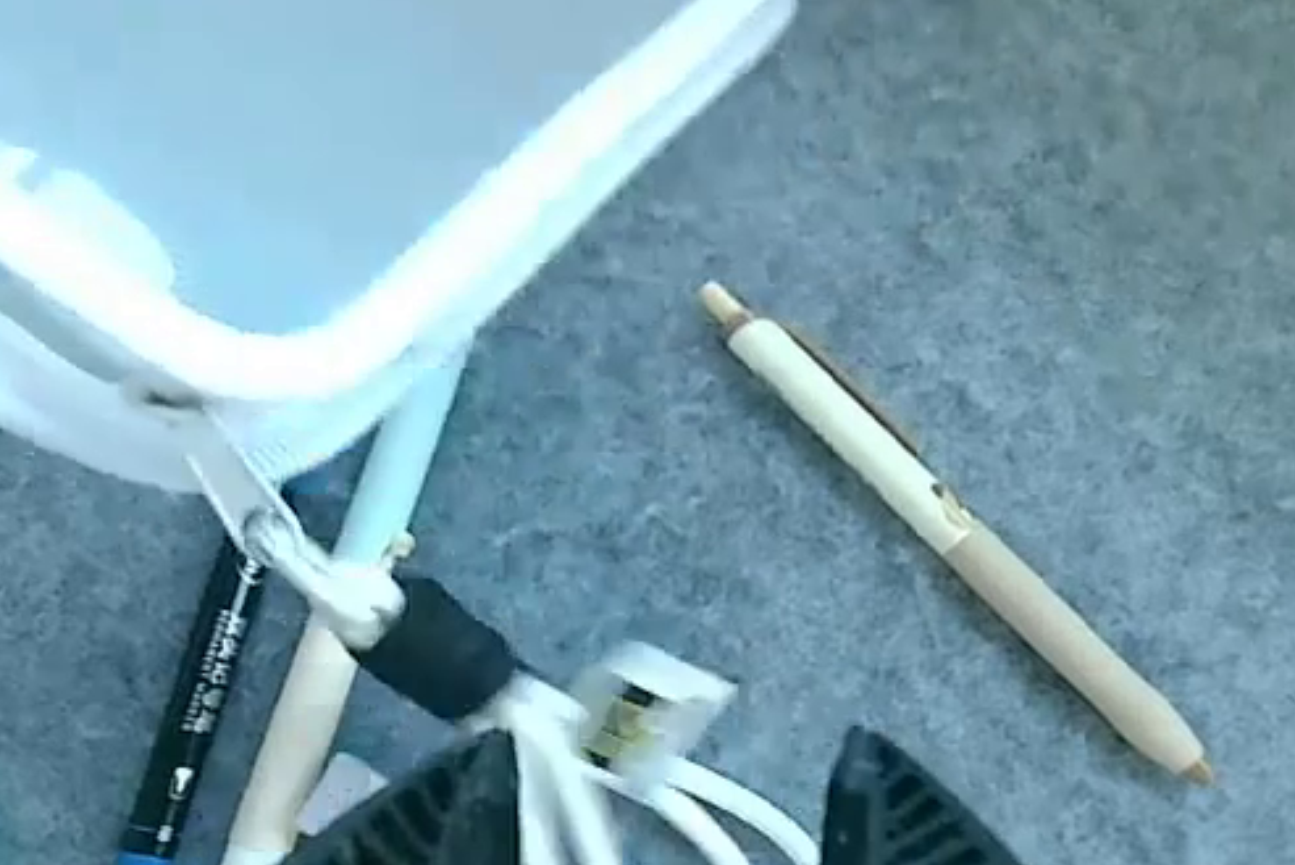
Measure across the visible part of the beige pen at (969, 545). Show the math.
True span ≈ 14.4 cm
Edge pixels: (706, 284), (1208, 782)
Span in pixels = √((1208 - 706)² + (782 - 284)²) = 707 px
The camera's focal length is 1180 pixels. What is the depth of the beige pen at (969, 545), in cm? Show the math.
Distance = focal length · true span / span in pixels = 1180 · 14.4 / 707 = 24.0 cm
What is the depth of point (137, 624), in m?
0.240
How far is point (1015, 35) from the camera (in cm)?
29.2
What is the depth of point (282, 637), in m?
0.240
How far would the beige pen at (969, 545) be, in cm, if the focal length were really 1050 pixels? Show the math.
Distance = focal length · true span / span in pixels = 1050 · 14.4 / 707 = 21.4 cm
